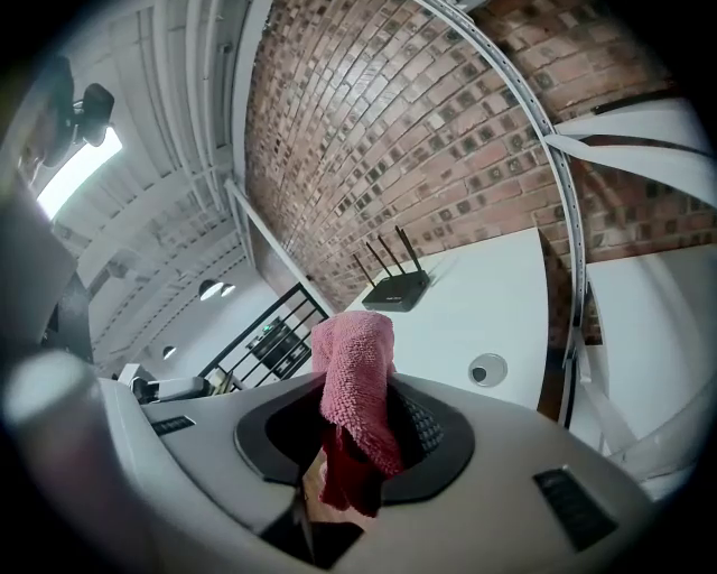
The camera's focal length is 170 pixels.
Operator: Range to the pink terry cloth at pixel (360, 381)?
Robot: ~7.4 centimetres.
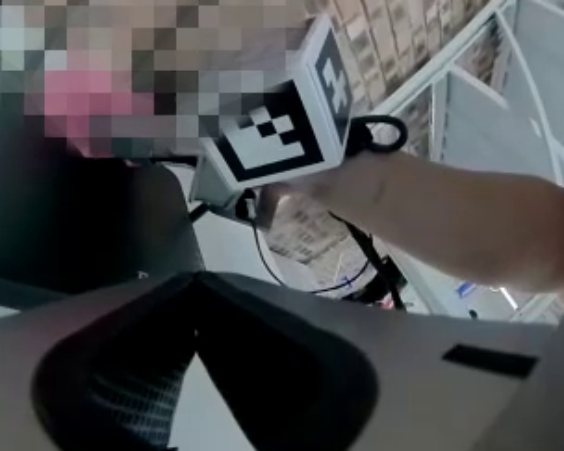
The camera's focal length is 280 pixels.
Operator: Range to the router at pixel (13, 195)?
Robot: ~11.3 centimetres.
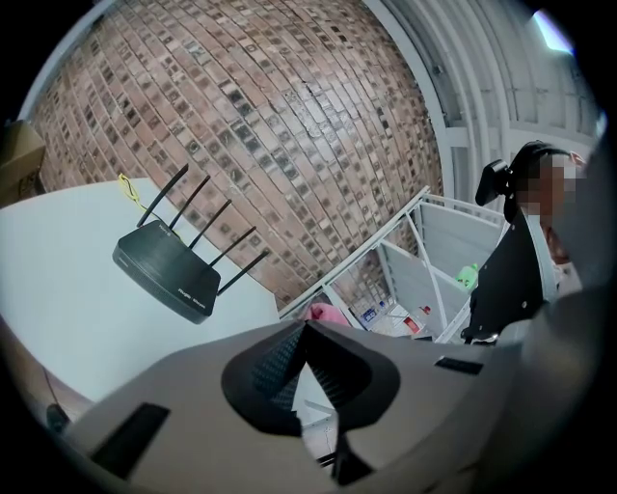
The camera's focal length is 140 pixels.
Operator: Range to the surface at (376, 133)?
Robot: ~62.7 centimetres.
